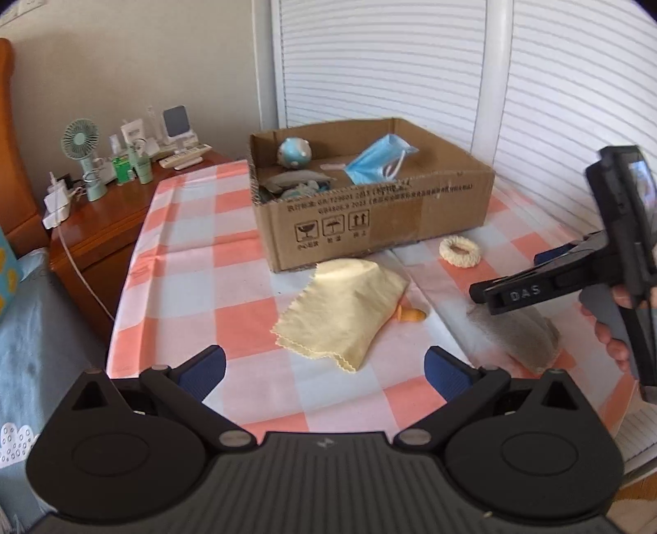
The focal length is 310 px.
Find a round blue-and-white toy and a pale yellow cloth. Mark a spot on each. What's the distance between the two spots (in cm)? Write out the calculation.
Round blue-and-white toy: at (295, 154), depth ≈ 40.4 cm
Pale yellow cloth: at (338, 314), depth ≈ 23.9 cm
Gap in the image plane ≈ 20.4 cm
Depth gap = 40.4 − 23.9 = 16.5 cm
Distance = √(gap in the image plane² + depth gap²) = √(20.4² + 16.5²) = 26.2 cm
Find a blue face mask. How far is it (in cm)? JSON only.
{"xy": [375, 165], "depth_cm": 34.8}
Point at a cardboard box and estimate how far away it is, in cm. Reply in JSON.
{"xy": [439, 193], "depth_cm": 27.4}
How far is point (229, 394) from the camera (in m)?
0.197
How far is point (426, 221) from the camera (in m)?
0.294
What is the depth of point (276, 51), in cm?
82.0
